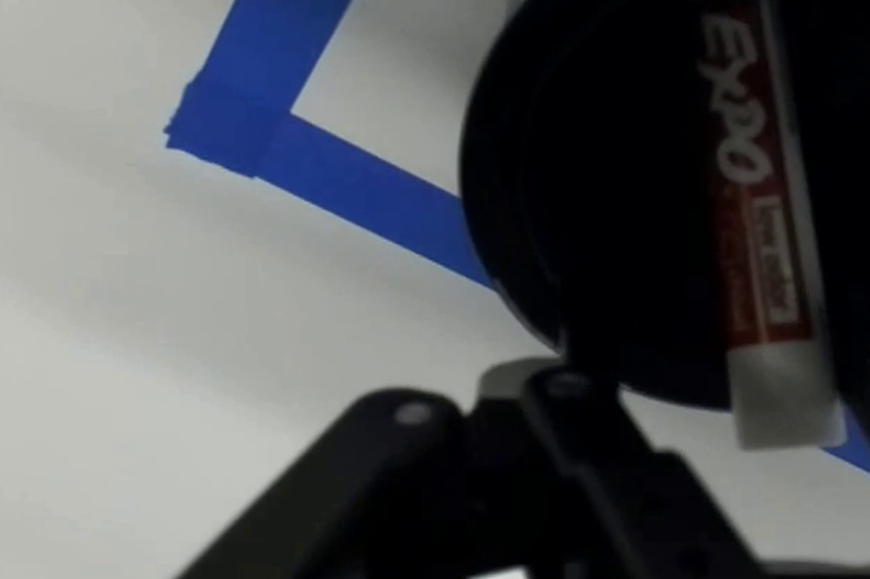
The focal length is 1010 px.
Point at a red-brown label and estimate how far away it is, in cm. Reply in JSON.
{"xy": [749, 171], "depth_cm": 17.6}
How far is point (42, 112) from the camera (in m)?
0.261
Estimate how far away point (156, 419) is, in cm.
33.1
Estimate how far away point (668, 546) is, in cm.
9.0
